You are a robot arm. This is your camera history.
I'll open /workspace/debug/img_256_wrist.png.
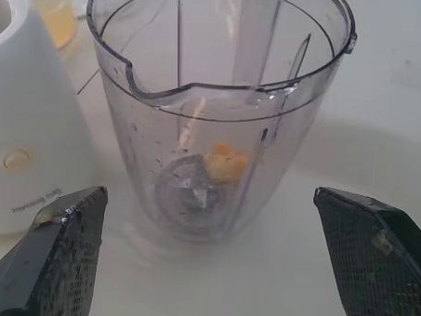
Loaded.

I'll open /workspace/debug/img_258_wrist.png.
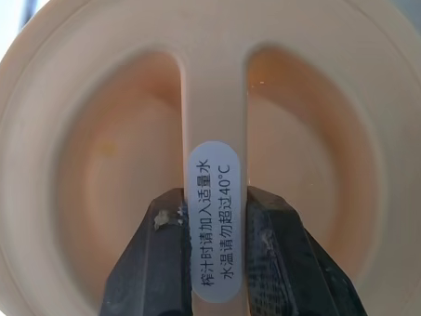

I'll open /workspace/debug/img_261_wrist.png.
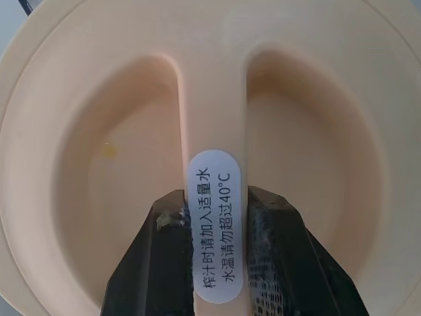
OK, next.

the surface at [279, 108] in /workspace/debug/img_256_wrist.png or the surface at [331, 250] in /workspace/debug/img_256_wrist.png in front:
The surface at [331, 250] in /workspace/debug/img_256_wrist.png.
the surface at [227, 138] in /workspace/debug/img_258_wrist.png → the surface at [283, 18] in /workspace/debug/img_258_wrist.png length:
0.04m.
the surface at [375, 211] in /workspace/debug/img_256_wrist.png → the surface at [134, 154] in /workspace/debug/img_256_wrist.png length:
0.14m.
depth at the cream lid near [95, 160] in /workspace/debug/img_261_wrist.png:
0.11m.
